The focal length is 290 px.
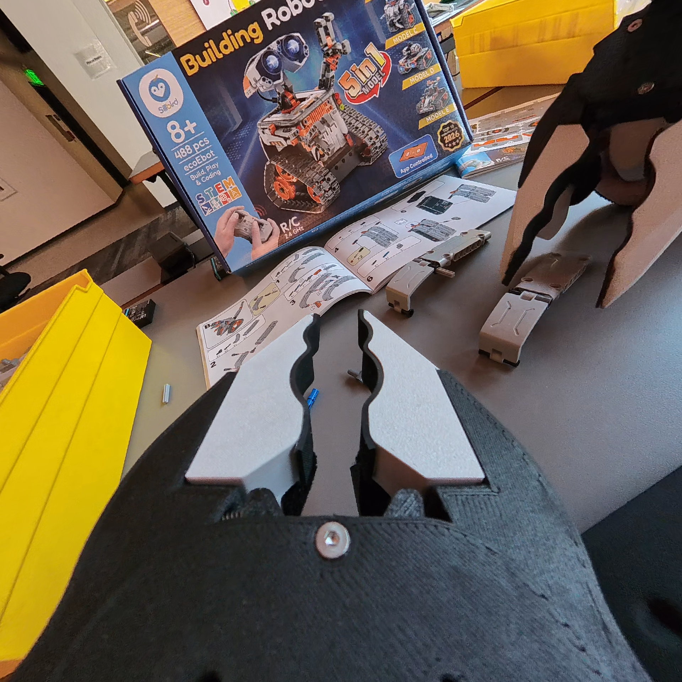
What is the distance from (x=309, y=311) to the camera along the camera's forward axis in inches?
10.48

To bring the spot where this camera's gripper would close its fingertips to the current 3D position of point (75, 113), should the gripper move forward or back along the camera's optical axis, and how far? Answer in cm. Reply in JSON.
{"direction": "forward", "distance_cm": 450.1}

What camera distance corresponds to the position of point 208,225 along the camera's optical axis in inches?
12.76

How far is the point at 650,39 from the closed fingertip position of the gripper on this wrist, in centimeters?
22.7

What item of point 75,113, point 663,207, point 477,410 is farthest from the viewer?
point 75,113

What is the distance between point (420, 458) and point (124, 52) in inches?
188.83

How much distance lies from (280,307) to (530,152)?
0.235 meters

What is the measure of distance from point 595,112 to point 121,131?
469.8 centimetres

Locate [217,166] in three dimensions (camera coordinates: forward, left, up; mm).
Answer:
(315, 135, 192)

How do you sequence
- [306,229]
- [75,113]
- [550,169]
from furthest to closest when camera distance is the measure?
[75,113] → [306,229] → [550,169]

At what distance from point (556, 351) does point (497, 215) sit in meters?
0.166

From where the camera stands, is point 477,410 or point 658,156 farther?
point 658,156

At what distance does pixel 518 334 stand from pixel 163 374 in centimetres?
33.0

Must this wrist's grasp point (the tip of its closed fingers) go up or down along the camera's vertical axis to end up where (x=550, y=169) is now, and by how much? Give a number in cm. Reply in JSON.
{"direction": "up", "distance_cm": 9.7}

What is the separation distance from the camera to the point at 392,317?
0.245m

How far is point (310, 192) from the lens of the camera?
323 mm

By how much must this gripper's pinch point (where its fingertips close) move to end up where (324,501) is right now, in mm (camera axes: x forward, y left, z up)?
(17, 9, -109)

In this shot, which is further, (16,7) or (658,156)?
(16,7)

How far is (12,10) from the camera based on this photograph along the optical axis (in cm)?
258.2

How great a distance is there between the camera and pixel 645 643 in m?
0.089

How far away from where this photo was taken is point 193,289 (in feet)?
1.374

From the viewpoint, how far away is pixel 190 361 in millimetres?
308

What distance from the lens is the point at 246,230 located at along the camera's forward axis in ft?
1.071

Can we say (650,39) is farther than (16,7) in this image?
No

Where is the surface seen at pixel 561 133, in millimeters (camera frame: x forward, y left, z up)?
(184, -142, 134)

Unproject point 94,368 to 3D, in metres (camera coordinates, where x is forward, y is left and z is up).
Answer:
(0.255, 0.219, -0.024)
